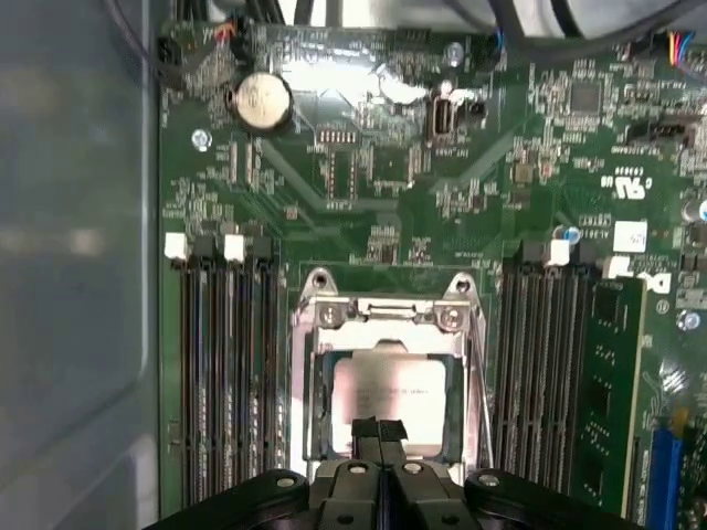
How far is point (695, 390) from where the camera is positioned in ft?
0.589

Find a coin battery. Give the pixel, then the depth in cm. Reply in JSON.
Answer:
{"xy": [262, 103], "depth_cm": 16.1}

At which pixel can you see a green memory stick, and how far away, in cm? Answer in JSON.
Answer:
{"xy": [605, 385], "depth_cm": 15.8}

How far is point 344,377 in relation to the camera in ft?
0.552

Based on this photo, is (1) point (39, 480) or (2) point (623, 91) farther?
(2) point (623, 91)

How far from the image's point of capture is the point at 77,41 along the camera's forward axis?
120mm

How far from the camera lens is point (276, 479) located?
105 mm

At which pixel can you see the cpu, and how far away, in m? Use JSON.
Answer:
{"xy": [390, 392], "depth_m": 0.169}

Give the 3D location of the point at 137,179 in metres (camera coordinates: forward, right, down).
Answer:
(0.158, -0.079, -0.033)

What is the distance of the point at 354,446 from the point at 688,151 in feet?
0.565

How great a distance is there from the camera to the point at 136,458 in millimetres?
166

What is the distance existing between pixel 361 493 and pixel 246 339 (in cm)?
8.4

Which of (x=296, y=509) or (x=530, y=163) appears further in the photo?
(x=530, y=163)

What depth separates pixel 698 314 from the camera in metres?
0.177

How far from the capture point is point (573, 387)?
0.575 feet

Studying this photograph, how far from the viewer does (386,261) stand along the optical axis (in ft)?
0.568

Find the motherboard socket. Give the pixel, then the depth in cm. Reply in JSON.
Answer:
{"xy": [388, 317], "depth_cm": 16.9}

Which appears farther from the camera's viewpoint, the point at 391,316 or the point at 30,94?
the point at 391,316

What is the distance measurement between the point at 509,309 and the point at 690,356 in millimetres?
80

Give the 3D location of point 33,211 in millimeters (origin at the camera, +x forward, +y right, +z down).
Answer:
(106, -78, -14)

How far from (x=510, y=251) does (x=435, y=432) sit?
3.05 inches
